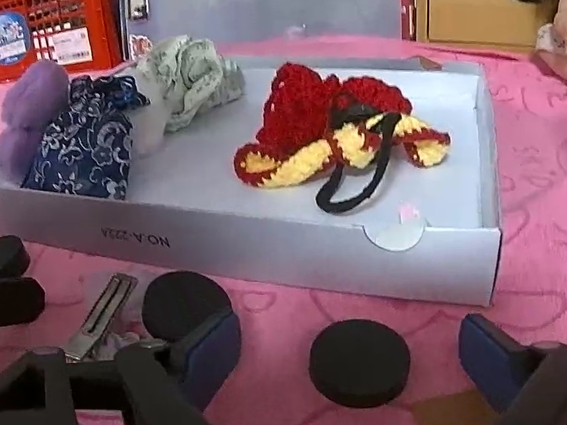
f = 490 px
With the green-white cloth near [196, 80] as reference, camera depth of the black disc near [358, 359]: closer.
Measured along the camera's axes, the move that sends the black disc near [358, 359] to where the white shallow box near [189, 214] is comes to 6.5 centimeters to the left, 4.6 centimeters up and 2.9 centimeters forward.
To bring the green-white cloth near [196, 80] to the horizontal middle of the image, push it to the right.
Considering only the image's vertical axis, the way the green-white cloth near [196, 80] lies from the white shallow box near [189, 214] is up.
